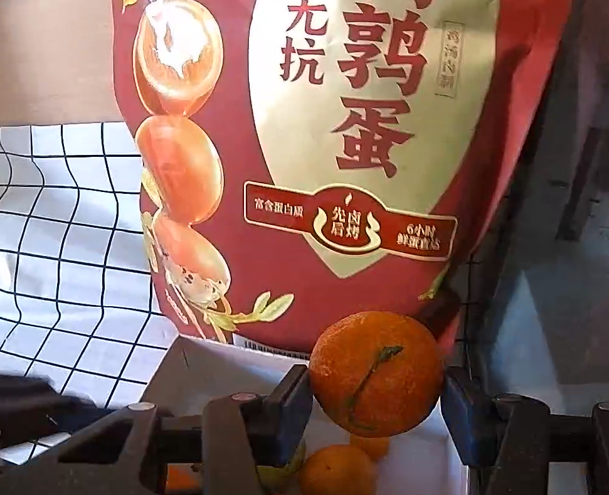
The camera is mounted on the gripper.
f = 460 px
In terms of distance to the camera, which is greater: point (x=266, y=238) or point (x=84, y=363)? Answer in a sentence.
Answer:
Between point (x=266, y=238) and point (x=84, y=363), the more distant from the lens is point (x=84, y=363).
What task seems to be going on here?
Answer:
The gripper seems to be moving an orange fruit into or out of a white box.
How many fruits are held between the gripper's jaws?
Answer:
One fruit is held between the jaws.
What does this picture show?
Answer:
A gripper holds an orange citrus fruit above a white box with more fruit in it, in front of a red snack bag and a white cloth with black grid lines.
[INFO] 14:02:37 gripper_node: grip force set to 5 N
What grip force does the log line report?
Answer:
The log line reports a grip force of 5 N.
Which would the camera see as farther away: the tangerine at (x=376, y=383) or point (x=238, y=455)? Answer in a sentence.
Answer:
Measured from the camera, the farther of the tangerine at (x=376, y=383) and point (x=238, y=455) is the tangerine at (x=376, y=383).
